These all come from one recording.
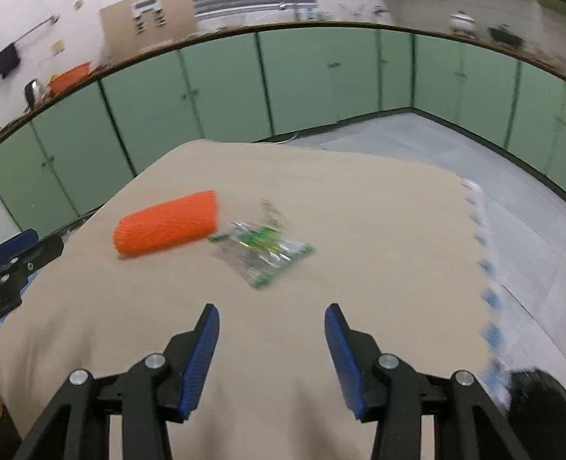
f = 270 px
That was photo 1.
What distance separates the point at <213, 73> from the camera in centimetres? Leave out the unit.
124.3
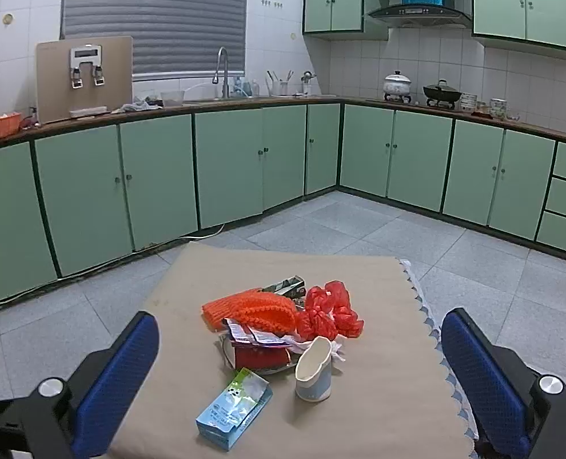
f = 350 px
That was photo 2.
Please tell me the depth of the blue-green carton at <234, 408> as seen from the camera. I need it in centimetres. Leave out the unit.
41.9
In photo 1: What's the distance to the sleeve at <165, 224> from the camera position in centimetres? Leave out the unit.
28.9
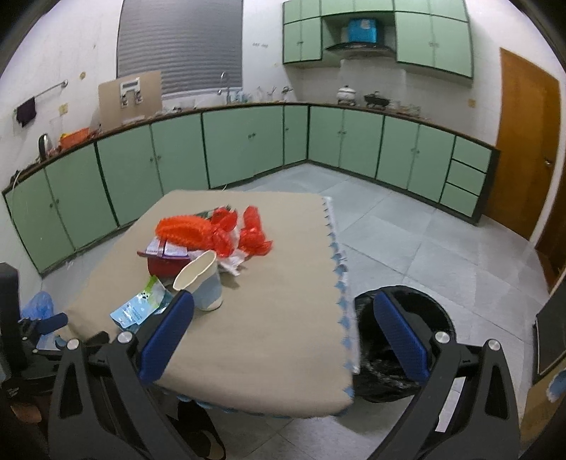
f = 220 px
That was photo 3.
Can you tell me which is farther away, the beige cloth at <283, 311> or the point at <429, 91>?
point at <429, 91>
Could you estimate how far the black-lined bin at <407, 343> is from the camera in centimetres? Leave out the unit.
7.1
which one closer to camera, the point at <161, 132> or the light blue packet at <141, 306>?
light blue packet at <141, 306>
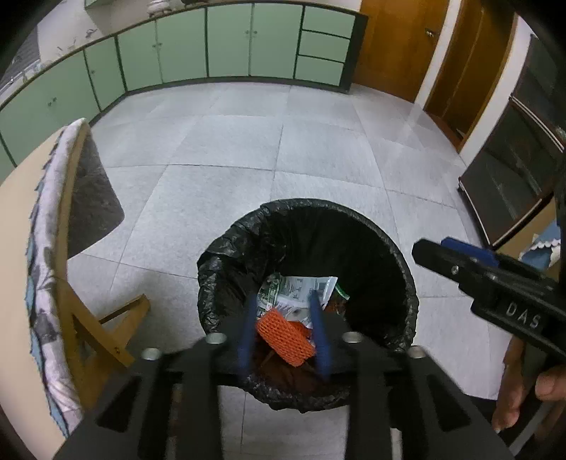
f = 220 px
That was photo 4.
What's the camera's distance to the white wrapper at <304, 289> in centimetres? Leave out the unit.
47.1
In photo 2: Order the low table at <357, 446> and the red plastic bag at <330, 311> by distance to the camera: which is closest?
low table
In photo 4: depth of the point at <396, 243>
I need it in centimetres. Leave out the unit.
72.1
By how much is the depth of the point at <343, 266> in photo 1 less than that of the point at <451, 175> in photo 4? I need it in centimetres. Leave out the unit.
81.2
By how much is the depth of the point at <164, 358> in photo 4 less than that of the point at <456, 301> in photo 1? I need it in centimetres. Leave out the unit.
12.3
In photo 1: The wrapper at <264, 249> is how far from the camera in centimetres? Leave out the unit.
24.7
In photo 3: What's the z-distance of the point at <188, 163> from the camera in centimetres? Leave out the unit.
160.3
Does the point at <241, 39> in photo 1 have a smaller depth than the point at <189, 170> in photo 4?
no
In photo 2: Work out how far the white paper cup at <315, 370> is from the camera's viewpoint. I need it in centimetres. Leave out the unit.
43.1
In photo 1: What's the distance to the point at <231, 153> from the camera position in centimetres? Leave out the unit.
45.5
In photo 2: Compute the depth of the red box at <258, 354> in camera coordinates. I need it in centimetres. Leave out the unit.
48.6
